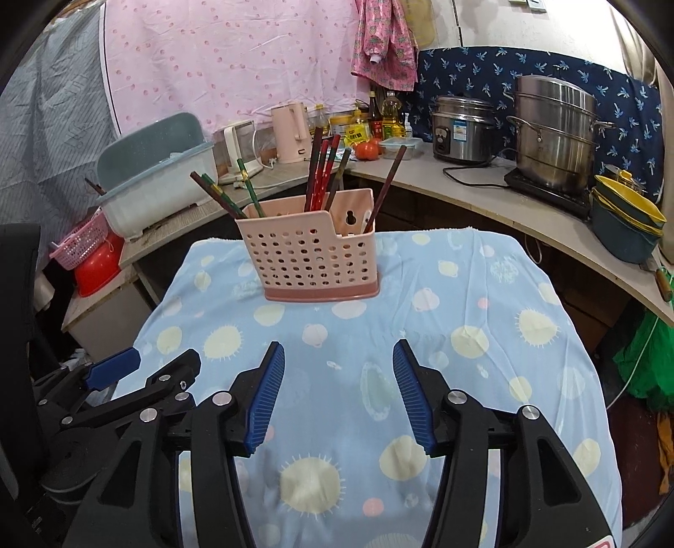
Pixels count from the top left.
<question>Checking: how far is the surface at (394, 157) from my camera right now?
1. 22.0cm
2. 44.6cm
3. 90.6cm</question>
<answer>3.</answer>
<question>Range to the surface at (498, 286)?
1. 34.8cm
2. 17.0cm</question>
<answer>1.</answer>
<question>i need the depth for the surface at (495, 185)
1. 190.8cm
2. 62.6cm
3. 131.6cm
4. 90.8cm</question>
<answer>2.</answer>
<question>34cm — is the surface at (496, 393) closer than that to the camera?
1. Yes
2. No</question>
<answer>1.</answer>
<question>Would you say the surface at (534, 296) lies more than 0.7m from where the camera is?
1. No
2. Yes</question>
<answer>1.</answer>
